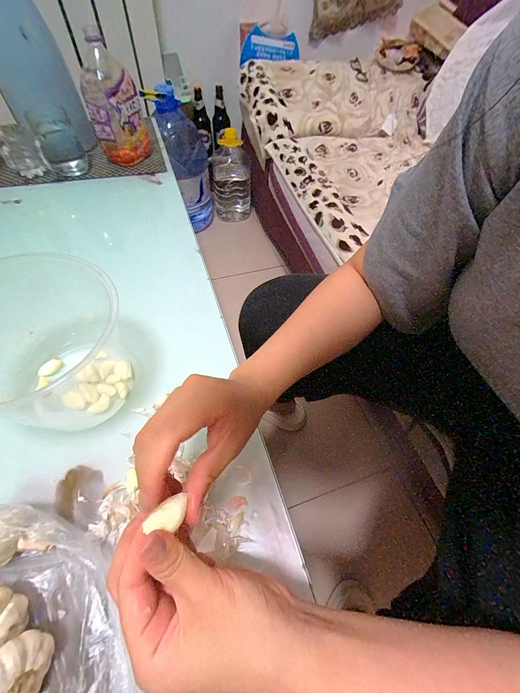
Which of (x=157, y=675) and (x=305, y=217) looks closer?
(x=157, y=675)

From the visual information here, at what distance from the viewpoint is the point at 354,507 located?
0.700m

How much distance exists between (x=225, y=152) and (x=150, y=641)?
4.494 feet

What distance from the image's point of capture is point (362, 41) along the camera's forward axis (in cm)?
106.5

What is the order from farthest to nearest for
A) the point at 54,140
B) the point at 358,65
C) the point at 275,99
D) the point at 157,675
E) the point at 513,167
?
the point at 358,65 > the point at 275,99 > the point at 54,140 > the point at 513,167 > the point at 157,675

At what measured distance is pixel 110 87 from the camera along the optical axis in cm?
52.2

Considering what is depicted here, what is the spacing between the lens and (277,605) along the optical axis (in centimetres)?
16.2

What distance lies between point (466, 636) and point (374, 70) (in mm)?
1468

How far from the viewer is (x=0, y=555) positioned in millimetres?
234

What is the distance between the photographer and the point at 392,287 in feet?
1.010

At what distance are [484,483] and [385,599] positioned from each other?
318 millimetres

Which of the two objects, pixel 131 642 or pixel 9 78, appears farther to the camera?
pixel 9 78

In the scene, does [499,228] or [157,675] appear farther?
[499,228]

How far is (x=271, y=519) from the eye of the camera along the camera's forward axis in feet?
0.927

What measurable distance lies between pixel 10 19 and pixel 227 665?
0.813 metres

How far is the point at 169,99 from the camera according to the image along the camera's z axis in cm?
91.0

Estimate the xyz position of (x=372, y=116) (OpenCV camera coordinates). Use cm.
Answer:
(39.0, -79.5, 97.9)

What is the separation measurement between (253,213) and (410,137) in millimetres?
691

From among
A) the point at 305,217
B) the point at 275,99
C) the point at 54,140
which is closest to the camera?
the point at 54,140

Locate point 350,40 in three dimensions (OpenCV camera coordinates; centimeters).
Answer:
(36.2, -122.8, 113.4)

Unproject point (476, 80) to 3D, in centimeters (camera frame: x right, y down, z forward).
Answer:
(14.2, -17.5, 18.6)

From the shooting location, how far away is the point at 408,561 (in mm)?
623

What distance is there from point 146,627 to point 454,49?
4.757 feet
